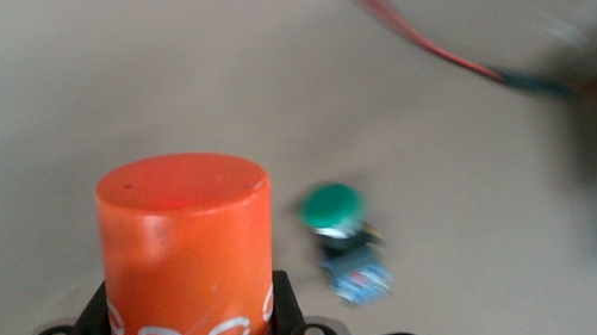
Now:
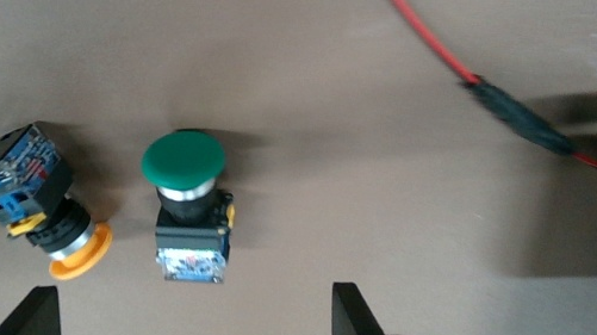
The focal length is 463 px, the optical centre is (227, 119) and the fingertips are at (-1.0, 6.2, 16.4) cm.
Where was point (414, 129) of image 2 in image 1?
[461, 118]
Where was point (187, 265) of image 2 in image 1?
[360, 286]
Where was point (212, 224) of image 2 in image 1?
[361, 242]
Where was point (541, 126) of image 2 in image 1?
[535, 80]
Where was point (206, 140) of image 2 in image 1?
[340, 186]
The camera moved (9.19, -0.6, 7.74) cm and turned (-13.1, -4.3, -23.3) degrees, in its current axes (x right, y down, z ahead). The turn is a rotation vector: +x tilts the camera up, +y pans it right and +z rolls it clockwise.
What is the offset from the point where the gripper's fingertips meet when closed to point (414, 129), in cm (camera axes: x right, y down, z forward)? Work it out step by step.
Match in image 1: (461, 118)
Lens distortion: small
Without the rotation = (461, 118) rotated by (13.1, 4.3, 23.3) degrees = (508, 117)
Parallax in x = 508 - 414 = 94 px
Pixels from centre = 508 - 227 = 281 px
Depth = (focal length * move right - pixels from centre * move ahead) / parallax = (463 * 9.19 - 281 * 7.74) / 94 = (4254.97 - 2174.94) / 94 = 2080.03 / 94 = 22.1 cm
Right of the camera = (x - centre x) * depth / focal length = (414 - 227) * 22.1 / 463 = 8.9 cm
Down from the camera = (y - centre y) * depth / focal length = (129 - 119) * 22.1 / 463 = 0.5 cm
Offset = (right, down, depth) - fingertips = (8.9, 0.5, 22.1) - (-1.0, 6.2, 16.4) = (9.9, -5.7, 5.7) cm
If I closed now, would that point be between the fingertips? no
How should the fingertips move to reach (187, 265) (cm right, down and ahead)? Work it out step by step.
Match in image 1: (360, 286)
Lens distortion: small
Without the rotation = (360, 286) rotated by (13.1, 4.3, 23.3) degrees = (334, 221)
Parallax in x = 334 - 187 = 147 px
Pixels from centre = 334 - 227 = 107 px
Depth = (focal length * move right - pixels from centre * move ahead) / parallax = (463 * 9.19 - 107 * 7.74) / 147 = (4254.97 - 828.18) / 147 = 3426.79 / 147 = 23.3 cm
Right of the camera = (x - centre x) * depth / focal length = (187 - 227) * 23.3 / 463 = -2.0 cm
Down from the camera = (y - centre y) * depth / focal length = (265 - 119) * 23.3 / 463 = 7.3 cm
Offset = (right, down, depth) - fingertips = (-2.0, 7.3, 23.3) - (-1.0, 6.2, 16.4) = (-1.0, 1.1, 6.9) cm
If I closed now, would that point be between the fingertips? no
